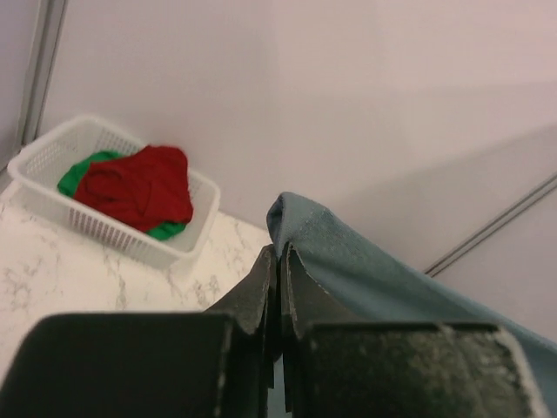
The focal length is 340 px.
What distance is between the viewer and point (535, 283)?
2.885 feet

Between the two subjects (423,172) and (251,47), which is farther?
(423,172)

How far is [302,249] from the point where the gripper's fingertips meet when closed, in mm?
33

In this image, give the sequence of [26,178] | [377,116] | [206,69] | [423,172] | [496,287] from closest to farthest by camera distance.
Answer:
[26,178] < [206,69] < [377,116] < [423,172] < [496,287]

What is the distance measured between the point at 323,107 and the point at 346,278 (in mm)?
624

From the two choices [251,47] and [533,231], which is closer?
[251,47]

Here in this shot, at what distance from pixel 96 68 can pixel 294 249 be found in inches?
28.87

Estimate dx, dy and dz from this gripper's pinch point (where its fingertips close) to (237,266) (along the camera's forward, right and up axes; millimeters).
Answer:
(685, -111, -117)

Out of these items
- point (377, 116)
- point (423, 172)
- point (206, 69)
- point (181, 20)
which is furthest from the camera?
point (423, 172)

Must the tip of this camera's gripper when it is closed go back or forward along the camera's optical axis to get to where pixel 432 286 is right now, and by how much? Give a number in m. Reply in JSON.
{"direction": "forward", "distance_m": 0.081}

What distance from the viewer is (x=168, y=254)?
0.644 metres

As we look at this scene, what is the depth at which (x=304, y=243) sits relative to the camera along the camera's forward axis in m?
0.180

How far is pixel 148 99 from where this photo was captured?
0.730 meters

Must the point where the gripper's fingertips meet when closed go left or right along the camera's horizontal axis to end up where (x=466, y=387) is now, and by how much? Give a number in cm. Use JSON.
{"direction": "right", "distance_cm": 1.8}

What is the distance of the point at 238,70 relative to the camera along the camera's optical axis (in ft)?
2.300

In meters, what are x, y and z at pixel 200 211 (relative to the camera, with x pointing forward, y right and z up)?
(0.802, -0.195, -0.002)

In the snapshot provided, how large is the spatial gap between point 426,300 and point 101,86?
0.747m

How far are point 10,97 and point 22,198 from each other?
0.186 meters

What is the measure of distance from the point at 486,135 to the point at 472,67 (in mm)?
189

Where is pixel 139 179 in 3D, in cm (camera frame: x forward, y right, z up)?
(69.7, -29.5, 6.3)

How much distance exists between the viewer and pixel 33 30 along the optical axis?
594mm

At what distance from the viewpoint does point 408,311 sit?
9.06 inches

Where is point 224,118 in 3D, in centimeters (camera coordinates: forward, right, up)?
(76.9, -13.2, 20.7)

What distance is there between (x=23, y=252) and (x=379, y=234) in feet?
2.843

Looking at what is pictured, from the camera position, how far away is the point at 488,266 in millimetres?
1006

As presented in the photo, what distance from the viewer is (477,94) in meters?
0.760

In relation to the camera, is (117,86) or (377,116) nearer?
(117,86)
